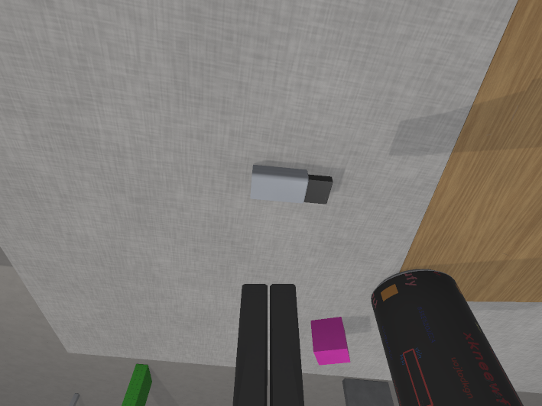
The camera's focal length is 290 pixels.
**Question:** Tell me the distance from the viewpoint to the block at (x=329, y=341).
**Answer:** Around 28.6 centimetres

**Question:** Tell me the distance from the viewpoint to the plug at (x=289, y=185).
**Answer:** Around 18.0 centimetres

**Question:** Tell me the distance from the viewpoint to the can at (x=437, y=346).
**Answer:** Around 19.8 centimetres

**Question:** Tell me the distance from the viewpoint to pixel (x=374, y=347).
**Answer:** Around 34.5 centimetres

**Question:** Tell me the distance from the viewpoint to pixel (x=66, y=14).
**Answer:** Around 13.5 centimetres

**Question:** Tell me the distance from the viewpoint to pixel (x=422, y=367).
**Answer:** Around 19.5 centimetres

